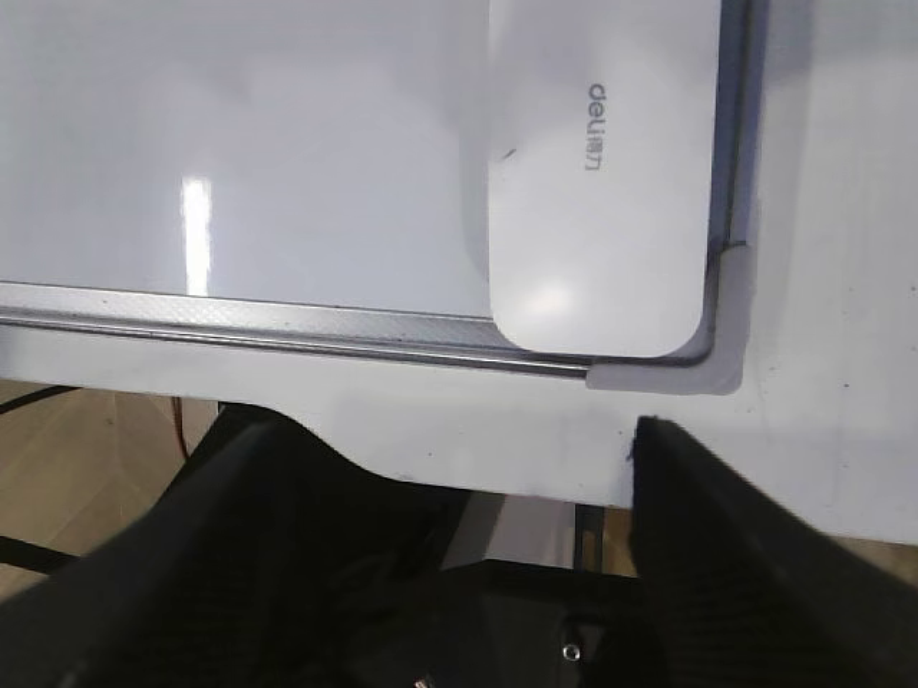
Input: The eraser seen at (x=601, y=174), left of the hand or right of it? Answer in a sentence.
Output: The eraser seen at (x=601, y=174) is positioned to the gripper's right.
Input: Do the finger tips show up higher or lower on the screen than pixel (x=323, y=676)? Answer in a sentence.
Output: The finger tips are higher in the frame.
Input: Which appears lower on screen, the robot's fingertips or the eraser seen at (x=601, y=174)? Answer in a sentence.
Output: In the 2D image, the robot's fingertips appear lower than the eraser seen at (x=601, y=174).
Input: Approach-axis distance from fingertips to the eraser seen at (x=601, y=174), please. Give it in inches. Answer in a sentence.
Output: In the gripper's forward direction, the gap from the tips to the eraser seen at (x=601, y=174) measures 3.6 inches.
